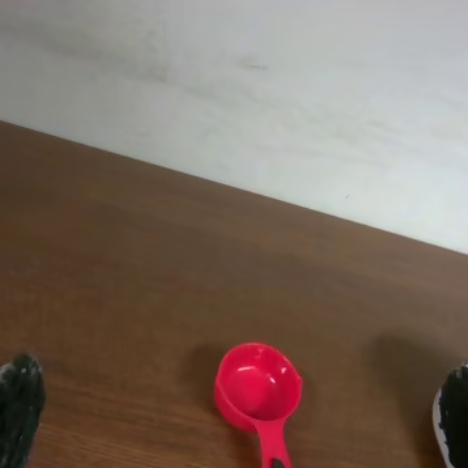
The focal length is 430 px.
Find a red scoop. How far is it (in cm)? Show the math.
Pixel: (256, 381)
Endpoints: (215, 400), (293, 410)
Apparent size = √((293 − 215)² + (410 − 400)²) = 79 px
Physical size ≈ 5.3 cm
Depth = focal length × physical size ÷ apparent size = 430 × 5.3 ÷ 79 = 28.8 cm
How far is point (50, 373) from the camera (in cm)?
28.1
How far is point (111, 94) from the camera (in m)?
0.59
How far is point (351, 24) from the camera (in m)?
0.52
